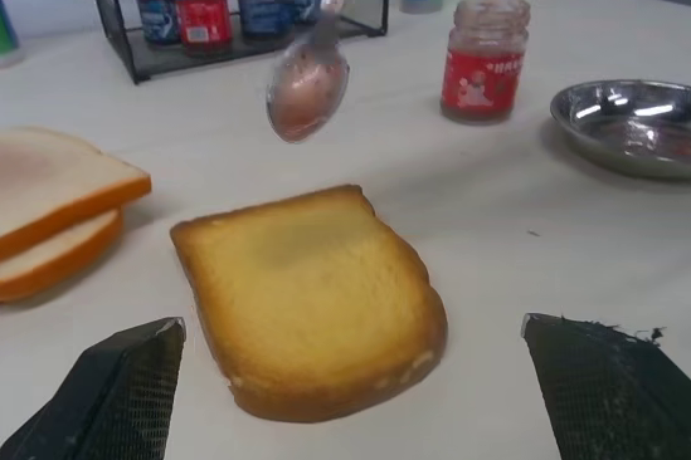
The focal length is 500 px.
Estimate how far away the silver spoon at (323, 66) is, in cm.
19.9
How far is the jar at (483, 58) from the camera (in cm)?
37.3
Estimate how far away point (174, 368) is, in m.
0.098
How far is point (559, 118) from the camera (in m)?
0.349
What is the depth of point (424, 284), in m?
0.232
